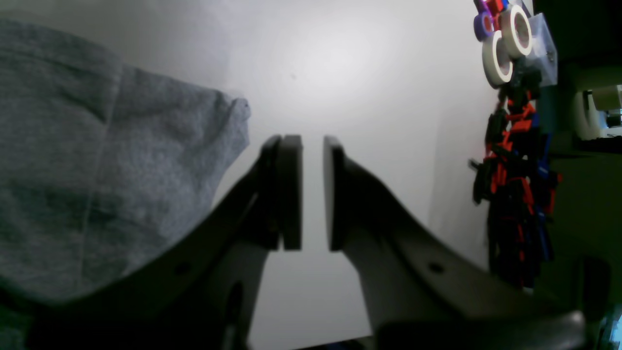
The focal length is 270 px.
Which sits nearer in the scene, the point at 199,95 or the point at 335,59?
the point at 199,95

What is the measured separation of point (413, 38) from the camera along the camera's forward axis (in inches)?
17.00

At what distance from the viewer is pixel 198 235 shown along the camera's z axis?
0.067 meters

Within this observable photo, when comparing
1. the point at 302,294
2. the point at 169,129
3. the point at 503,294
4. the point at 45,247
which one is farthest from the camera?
the point at 302,294

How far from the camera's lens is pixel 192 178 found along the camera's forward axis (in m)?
0.218

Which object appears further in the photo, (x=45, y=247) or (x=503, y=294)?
(x=45, y=247)

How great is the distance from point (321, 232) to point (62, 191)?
0.222m

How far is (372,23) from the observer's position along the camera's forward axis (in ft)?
1.212

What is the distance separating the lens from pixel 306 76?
0.965 ft

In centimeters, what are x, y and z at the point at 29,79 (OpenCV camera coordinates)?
(-17.3, -5.8, 16.0)

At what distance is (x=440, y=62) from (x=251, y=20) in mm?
377

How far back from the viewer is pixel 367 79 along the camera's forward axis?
14.07 inches

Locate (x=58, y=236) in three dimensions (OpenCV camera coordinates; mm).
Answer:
(-158, 38, 163)

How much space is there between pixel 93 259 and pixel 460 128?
1.873 feet

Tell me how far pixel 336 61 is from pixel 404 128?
0.502 feet

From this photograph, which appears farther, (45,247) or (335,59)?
(335,59)

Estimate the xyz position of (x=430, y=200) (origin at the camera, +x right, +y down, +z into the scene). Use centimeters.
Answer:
(19.5, 4.1, 44.0)

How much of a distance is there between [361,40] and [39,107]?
0.332 metres

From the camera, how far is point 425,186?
434 mm

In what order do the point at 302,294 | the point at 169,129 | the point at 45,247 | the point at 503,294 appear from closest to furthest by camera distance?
the point at 503,294, the point at 45,247, the point at 169,129, the point at 302,294

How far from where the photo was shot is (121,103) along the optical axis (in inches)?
7.43

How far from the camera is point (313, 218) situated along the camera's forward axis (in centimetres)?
29.4

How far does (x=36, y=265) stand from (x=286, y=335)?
20.9cm
